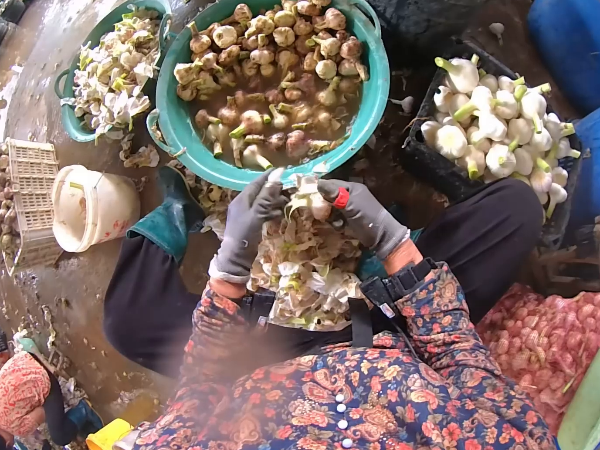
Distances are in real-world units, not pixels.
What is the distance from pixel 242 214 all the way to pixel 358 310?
24.3 centimetres

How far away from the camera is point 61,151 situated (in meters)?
0.812

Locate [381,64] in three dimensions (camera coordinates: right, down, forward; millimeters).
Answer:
(174, -333, 467)

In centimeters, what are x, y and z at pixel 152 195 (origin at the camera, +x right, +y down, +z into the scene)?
(-46.0, -9.2, 74.3)

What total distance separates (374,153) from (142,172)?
2.298 ft

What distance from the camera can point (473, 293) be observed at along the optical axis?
0.317m

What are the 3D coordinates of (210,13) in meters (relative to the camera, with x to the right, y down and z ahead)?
(-0.228, -0.558, 0.511)

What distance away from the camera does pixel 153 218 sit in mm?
541

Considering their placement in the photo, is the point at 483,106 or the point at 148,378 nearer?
the point at 483,106

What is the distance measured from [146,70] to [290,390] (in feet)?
2.431

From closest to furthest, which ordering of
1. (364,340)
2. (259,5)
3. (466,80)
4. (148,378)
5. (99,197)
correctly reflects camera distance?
(364,340) → (466,80) → (259,5) → (99,197) → (148,378)

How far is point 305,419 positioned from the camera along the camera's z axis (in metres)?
0.182

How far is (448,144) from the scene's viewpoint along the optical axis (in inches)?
16.58

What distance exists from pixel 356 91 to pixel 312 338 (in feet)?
1.765

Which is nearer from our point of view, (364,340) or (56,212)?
(364,340)

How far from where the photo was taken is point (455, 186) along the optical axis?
53.2 cm

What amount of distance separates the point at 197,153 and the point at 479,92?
0.627m

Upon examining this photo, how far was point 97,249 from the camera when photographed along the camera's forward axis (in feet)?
2.614

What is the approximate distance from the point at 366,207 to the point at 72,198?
0.865 meters

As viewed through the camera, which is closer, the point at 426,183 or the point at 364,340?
the point at 364,340

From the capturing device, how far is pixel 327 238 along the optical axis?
61.6 cm

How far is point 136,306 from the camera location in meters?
0.368

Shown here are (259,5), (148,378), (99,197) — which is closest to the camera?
(259,5)
